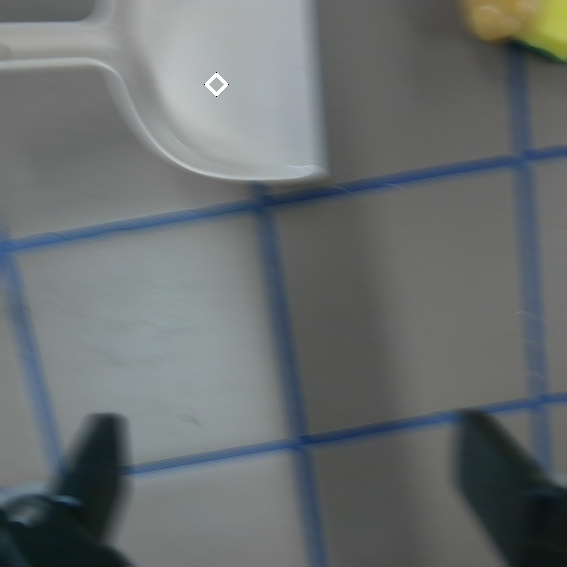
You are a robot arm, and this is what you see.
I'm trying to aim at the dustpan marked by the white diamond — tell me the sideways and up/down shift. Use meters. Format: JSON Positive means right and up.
{"right_m": -0.05, "up_m": 0.14}
